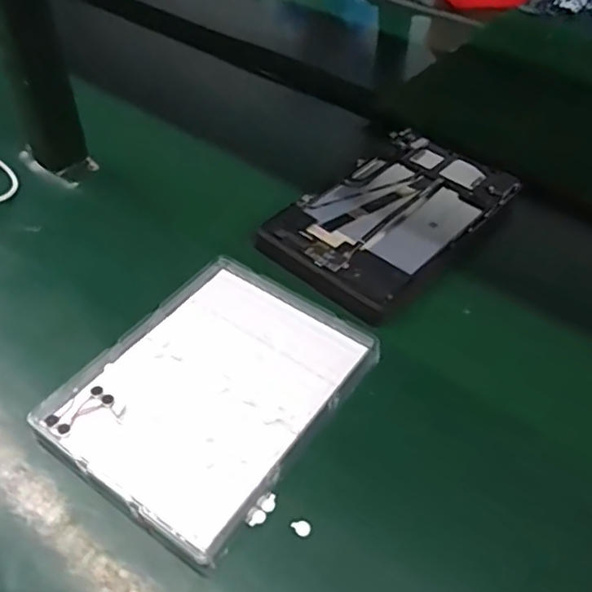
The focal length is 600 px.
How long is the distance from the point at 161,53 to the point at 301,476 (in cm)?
89.2

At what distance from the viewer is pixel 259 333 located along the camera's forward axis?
489 millimetres

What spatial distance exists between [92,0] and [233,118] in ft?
0.986

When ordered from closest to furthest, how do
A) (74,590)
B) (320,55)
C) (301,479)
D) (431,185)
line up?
1. (74,590)
2. (301,479)
3. (431,185)
4. (320,55)

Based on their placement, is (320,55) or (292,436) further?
(320,55)

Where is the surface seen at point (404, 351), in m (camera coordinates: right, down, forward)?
(0.091, 0.047, 0.505)

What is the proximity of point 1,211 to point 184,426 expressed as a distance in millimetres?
330

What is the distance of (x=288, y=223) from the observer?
22.71 inches

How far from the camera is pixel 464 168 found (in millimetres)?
652

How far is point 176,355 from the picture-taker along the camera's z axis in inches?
18.63

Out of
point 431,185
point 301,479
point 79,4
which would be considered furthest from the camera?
point 79,4

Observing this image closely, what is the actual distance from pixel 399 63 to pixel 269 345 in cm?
78.7

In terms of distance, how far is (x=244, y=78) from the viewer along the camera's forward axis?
3.532ft

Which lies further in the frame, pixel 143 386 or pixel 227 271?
pixel 227 271

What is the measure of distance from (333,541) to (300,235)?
283 millimetres

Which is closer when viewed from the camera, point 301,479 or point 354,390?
point 301,479

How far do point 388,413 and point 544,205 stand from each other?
38.4 centimetres

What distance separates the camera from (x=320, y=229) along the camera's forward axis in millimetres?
575

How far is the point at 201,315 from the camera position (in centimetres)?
50.0

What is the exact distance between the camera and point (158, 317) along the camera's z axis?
1.630ft

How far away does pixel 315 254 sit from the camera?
547 millimetres

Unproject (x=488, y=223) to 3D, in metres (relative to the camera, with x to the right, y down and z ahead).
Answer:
(0.192, -0.072, 0.602)

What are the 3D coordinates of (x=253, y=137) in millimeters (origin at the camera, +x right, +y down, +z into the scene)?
(-79, -294, 1117)
